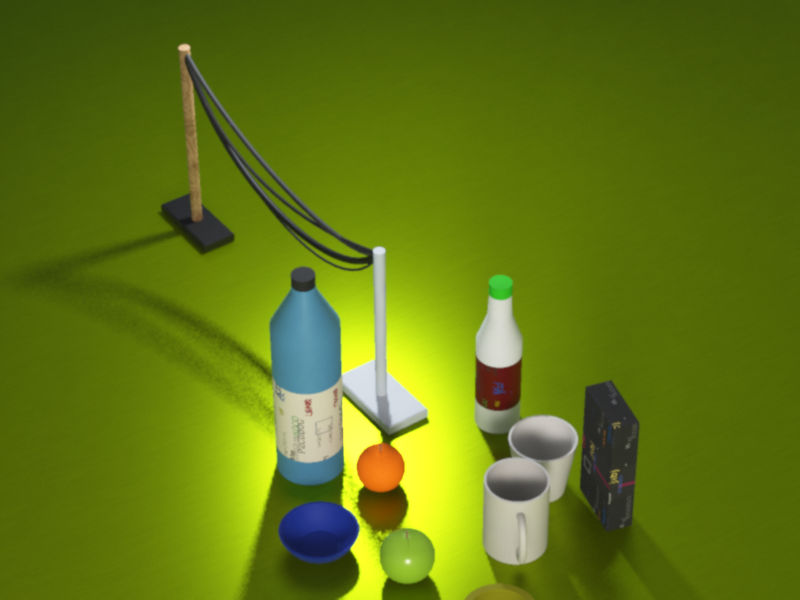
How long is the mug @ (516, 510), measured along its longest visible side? 13 cm.
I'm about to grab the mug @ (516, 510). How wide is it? 8 cm.
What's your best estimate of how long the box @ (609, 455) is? 19 cm.
